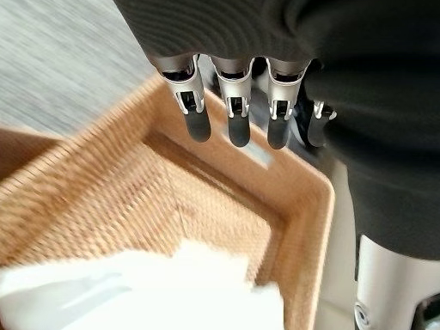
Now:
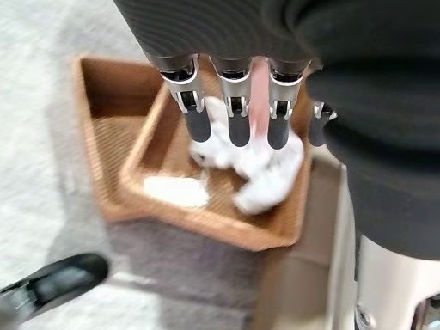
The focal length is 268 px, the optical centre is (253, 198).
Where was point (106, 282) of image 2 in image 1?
out of view
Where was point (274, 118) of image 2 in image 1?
on the gripper
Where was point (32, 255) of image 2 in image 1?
out of view
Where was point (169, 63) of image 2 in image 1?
on the gripper
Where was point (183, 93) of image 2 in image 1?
on the gripper
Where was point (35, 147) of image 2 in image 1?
out of view
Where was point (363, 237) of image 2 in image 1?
on the gripper
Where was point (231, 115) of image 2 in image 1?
on the gripper
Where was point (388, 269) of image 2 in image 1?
on the gripper
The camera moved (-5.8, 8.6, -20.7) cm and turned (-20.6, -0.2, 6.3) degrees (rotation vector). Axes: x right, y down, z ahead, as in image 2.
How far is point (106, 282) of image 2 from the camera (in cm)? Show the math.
Match in image 1: out of view, so can't triangulate
Depth by eye ≈ 48.0 cm
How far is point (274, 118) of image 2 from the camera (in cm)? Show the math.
Match in image 1: it moves with the camera, so can't triangulate
Depth by eye ≈ 16.7 cm
